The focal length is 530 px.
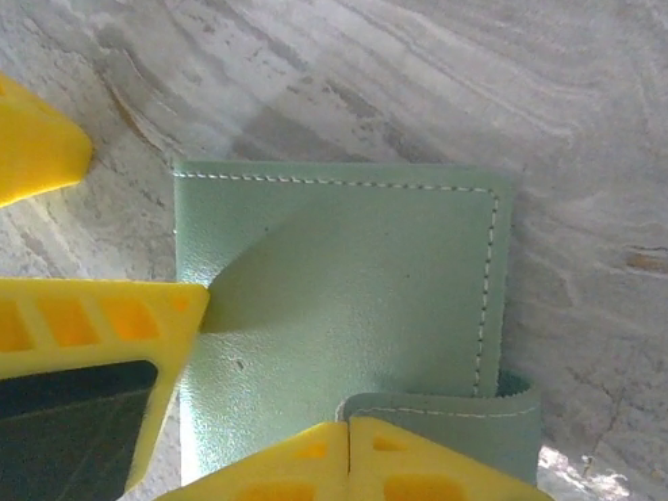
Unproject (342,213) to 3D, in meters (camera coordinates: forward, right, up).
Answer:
(0.103, 0.002, 0.007)

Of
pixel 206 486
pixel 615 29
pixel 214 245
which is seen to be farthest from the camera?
pixel 214 245

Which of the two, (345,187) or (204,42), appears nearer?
(345,187)

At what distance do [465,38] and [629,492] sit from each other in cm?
9.6

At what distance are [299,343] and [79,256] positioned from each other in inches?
3.43

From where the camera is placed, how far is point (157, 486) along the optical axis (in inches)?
6.29

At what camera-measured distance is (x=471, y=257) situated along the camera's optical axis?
0.312ft

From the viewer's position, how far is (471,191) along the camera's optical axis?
9.3 centimetres

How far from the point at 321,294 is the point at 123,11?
0.311ft

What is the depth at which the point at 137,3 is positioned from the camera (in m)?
0.14

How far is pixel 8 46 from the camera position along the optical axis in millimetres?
159

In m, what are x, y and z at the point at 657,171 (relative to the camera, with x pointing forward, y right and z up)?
(0.094, 0.059, 0.014)

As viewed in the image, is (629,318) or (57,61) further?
(57,61)

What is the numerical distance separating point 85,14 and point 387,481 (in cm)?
14.3

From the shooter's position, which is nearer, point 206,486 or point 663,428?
point 206,486

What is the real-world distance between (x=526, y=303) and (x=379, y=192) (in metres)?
0.04

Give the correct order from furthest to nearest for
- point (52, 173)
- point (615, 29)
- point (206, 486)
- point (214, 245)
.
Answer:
point (52, 173) → point (214, 245) → point (615, 29) → point (206, 486)

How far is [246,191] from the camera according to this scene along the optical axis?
0.11 metres

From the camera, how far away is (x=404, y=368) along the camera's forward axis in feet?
0.34

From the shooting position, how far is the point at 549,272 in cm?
10.4

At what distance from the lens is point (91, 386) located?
3.08 inches

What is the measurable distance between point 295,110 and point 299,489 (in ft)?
0.27

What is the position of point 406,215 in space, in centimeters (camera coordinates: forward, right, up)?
(9.9, 1.4, 0.6)
